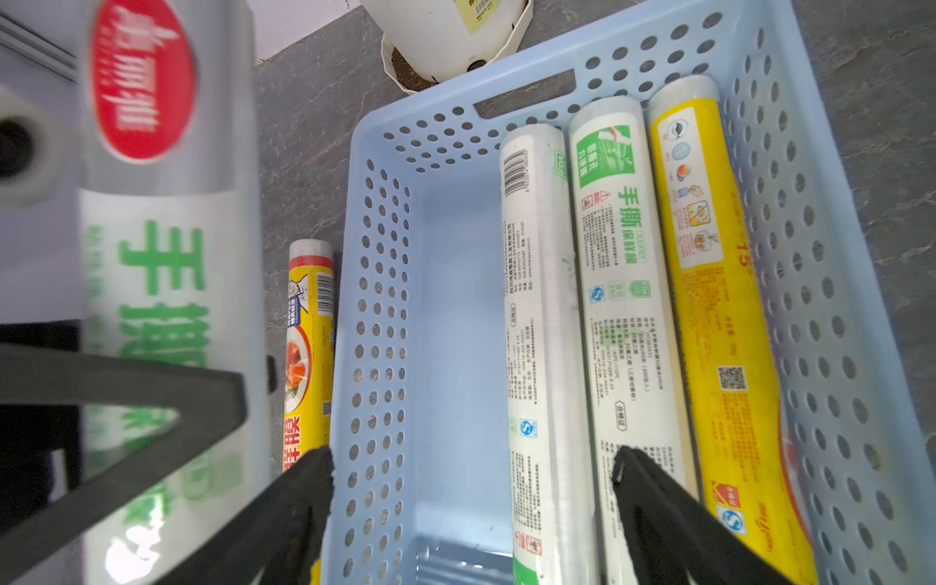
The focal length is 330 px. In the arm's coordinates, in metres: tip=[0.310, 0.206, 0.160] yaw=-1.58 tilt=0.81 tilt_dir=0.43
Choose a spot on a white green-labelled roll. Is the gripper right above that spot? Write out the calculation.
White green-labelled roll: pixel (551, 458)
Spot straight below the gripper: (542, 427)
Gap right in the image: about 0.004 m
Gap up in the image: about -0.014 m
Image right, in the arm's axes = (cos(yaw), sin(yaw)) = (cos(-1.58), sin(-1.58)) = (-0.009, -1.000)
Image up, in the arm's axes = (-sin(yaw), cos(yaw)) = (1.000, -0.009)
Move = gap right * image right + gap up * image up = 0.004 * (-0.009, -1.000) + (-0.014) * (1.000, -0.009) = (-0.014, -0.004) m
Target = tip + move = (0.310, 0.206) + (-0.014, -0.004) = (0.296, 0.202) m
Distance to move = sqrt((-0.014)^2 + (-0.004)^2) = 0.015 m
Lined up (within 0.02 m)? 0.015 < 0.02, so yes
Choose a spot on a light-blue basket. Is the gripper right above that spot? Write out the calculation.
Light-blue basket: pixel (420, 506)
Spot straight below the gripper: (542, 427)
Gap right in the image: about -0.106 m
Gap up in the image: about -0.066 m
Image right, in the arm's axes = (cos(yaw), sin(yaw)) = (cos(-1.58), sin(-1.58)) = (-0.009, -1.000)
Image up, in the arm's axes = (-sin(yaw), cos(yaw)) = (1.000, -0.009)
Move = gap right * image right + gap up * image up = -0.106 * (-0.009, -1.000) + (-0.066) * (1.000, -0.009) = (-0.065, 0.107) m
Target = tip + move = (0.310, 0.206) + (-0.065, 0.107) = (0.245, 0.313) m
Distance to move = sqrt((-0.065)^2 + 0.107^2) = 0.125 m
Lined up (within 0.02 m)? 0.125 >= 0.02, so no
